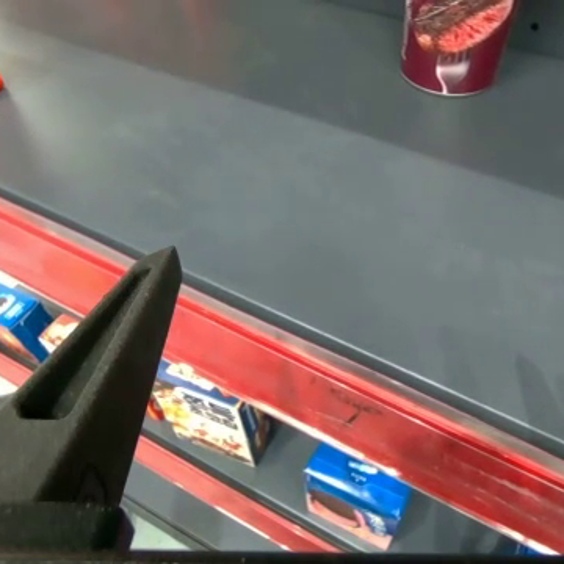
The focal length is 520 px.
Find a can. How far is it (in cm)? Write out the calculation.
Position in the image: (456, 28)
Endpoints: (403, 47), (505, 47)
Apparent span = 505 - 403 = 102 px
Physical span ≈ 6.8 cm
Depth = focal length × physical span / apparent span = 520 × 6.8 / 102 = 34.7 cm
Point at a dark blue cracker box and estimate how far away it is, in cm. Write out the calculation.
Position in the image: (357, 498)
Endpoints: (306, 470), (400, 520)
Apparent span = √((400 - 306)² + (520 - 470)²) = 106 px
Physical span ≈ 9.2 cm
Depth = focal length × physical span / apparent span = 520 × 9.2 / 106 = 45.1 cm
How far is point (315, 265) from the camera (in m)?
0.267
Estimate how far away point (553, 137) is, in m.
0.343
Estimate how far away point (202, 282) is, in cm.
25.5
